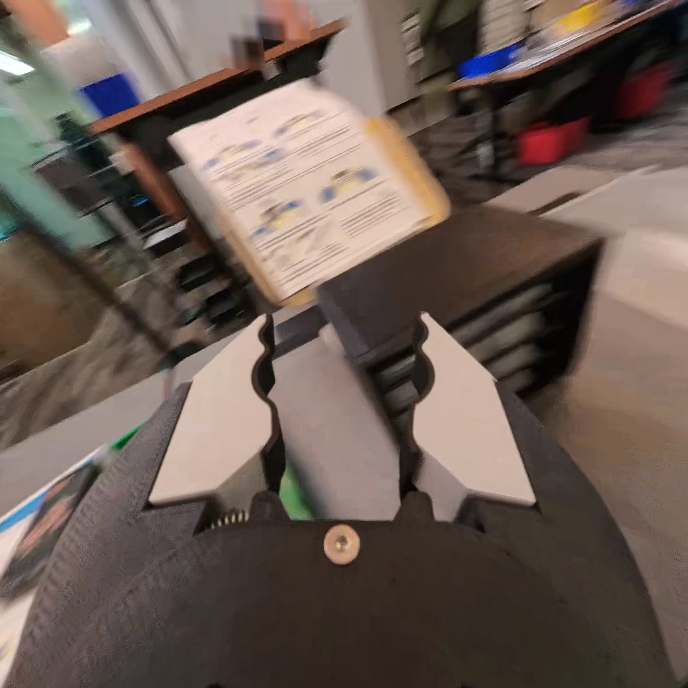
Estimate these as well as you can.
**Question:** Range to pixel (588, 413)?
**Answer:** About 0.357m.

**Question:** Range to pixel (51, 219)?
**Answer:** About 3.631m.

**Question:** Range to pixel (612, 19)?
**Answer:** About 1.967m.

